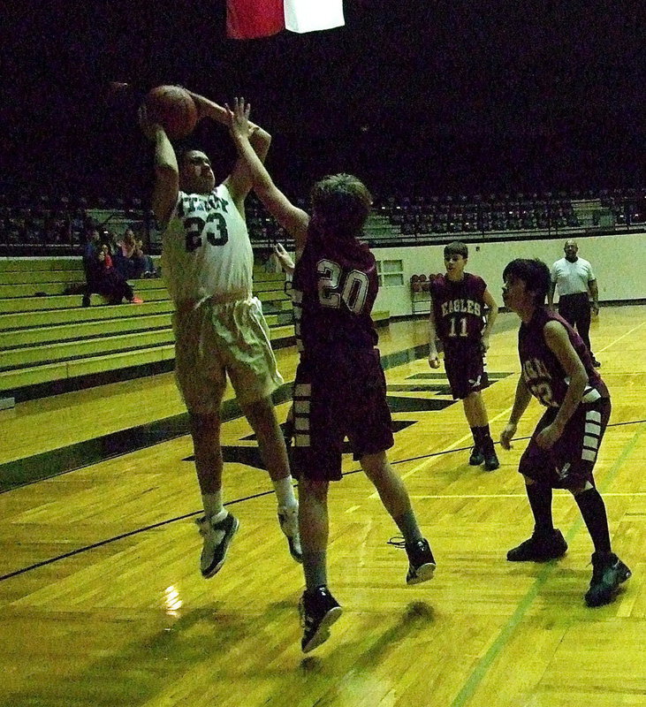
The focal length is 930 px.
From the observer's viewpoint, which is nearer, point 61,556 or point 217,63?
point 61,556

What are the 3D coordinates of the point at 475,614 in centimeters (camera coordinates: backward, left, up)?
(-333, -54, -93)

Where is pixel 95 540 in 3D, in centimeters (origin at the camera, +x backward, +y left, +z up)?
(-471, 115, -95)

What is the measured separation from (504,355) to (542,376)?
9908 millimetres

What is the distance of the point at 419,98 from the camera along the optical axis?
71.4ft

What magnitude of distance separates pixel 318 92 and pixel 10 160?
690 centimetres

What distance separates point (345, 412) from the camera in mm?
3137

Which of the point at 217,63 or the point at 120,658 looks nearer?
the point at 120,658

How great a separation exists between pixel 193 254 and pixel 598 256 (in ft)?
80.3

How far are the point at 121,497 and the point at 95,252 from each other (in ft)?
28.0

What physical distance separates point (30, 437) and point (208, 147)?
14.3 metres

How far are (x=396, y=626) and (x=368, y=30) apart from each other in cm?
1764

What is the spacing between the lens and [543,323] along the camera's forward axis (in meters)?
3.61

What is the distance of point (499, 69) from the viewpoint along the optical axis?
22453mm

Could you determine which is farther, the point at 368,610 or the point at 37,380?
the point at 37,380

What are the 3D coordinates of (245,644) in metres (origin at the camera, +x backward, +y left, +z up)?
(-3.21, 0.27, -1.00)

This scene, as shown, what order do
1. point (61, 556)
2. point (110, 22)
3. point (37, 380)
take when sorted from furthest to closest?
point (110, 22)
point (37, 380)
point (61, 556)

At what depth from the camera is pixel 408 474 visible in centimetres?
593

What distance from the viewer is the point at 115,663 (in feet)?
10.2

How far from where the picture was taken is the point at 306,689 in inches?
110

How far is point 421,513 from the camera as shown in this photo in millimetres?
4887

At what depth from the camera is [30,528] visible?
5016 millimetres

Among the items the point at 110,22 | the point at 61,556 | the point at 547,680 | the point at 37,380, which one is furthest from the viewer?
the point at 110,22
